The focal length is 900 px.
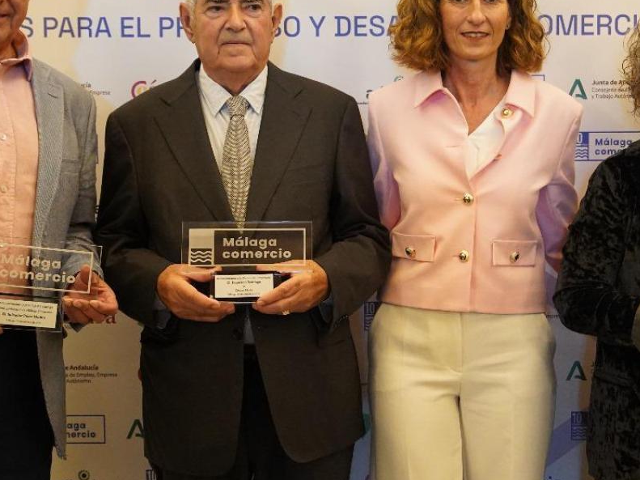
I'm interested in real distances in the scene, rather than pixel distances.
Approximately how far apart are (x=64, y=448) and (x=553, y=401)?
1259 millimetres

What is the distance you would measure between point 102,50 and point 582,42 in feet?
5.30

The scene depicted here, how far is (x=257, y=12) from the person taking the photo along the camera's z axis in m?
2.37

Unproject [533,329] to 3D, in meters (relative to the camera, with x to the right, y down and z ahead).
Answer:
(0.57, 0.24, 2.38)

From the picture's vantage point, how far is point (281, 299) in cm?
217

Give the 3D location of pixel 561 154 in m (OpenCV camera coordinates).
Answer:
(0.67, -0.24, 2.45)

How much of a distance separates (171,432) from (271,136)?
774mm

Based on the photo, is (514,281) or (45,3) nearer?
(514,281)

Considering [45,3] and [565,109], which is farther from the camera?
[45,3]

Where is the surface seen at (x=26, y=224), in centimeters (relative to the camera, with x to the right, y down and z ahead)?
(-69, -4, 230)

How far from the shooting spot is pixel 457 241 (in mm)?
2369

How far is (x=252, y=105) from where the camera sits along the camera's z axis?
7.84ft

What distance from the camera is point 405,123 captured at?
2.47 metres

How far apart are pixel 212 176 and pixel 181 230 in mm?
151

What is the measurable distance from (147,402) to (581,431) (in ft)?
4.83

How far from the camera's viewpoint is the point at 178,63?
3.16 m

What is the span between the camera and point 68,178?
238 cm

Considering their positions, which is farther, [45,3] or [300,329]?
[45,3]

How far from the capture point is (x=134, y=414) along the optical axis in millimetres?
3258

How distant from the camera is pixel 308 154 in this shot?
234cm

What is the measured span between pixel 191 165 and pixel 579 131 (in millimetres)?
1237
